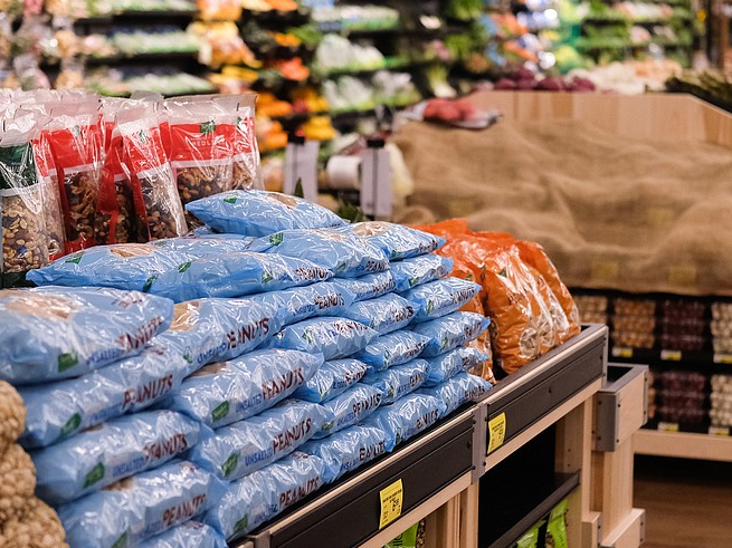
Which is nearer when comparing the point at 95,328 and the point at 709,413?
the point at 95,328

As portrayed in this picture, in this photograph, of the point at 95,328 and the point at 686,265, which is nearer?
the point at 95,328

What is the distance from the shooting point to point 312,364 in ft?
6.03

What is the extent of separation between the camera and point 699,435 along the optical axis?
5.25 meters

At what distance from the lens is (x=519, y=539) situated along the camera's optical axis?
273 cm

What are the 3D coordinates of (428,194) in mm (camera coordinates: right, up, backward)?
(255, 323, -5531)

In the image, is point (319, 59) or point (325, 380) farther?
point (319, 59)

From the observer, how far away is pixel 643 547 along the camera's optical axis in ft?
14.9

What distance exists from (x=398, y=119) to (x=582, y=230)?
157 cm

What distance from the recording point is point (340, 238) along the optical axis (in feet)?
6.97

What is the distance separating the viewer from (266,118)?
26.2 ft

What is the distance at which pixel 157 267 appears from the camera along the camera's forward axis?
1.83 m

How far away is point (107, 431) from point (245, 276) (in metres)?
0.46

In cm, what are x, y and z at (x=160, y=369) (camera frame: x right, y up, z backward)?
(-23, -11, -155)

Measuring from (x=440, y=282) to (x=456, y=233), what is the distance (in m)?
0.66

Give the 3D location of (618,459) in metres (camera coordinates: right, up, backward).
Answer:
(0.59, -0.43, -3.18)

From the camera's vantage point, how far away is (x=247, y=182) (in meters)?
2.38

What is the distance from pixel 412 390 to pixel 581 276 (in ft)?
10.2

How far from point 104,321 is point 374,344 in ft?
2.13

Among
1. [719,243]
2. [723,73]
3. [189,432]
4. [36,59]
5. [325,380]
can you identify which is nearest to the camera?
[189,432]

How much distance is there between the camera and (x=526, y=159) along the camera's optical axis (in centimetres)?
567

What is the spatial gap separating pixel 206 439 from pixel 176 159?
768mm

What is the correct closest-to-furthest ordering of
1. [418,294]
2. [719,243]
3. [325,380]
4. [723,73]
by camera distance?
[325,380]
[418,294]
[719,243]
[723,73]
